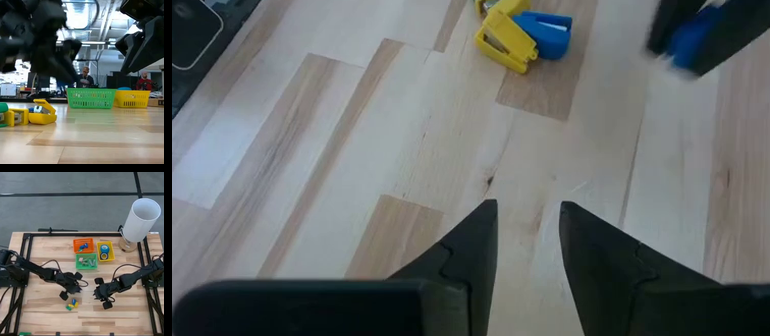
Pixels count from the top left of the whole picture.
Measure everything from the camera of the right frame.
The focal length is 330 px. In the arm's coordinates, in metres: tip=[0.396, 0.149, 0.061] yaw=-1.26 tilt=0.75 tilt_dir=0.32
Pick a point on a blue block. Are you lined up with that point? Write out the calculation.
Blue block: pixel (689, 39)
Where the gripper would land if it went straight down: (518, 245)
Error right in the picture ≈ 0.067 m
Error up in the picture ≈ 0.071 m
Picture right, in the arm's axes = (cos(yaw), sin(yaw)) = (cos(-1.26), sin(-1.26)) = (0.306, -0.952)
Picture up, in the arm's axes = (-sin(yaw), cos(yaw)) = (0.952, 0.306)
Move = error right × picture right + error up × picture up = 0.067 × (0.306, -0.952) + 0.071 × (0.952, 0.306) = (0.088, -0.042) m
Goal = tip + move = (0.396, 0.149) + (0.088, -0.042) = (0.484, 0.107) m
Distance to move = √(0.088² + (-0.042)²) = 0.098 m
Lined up (within 0.02 m)? 0.098 ≥ 0.02, so no
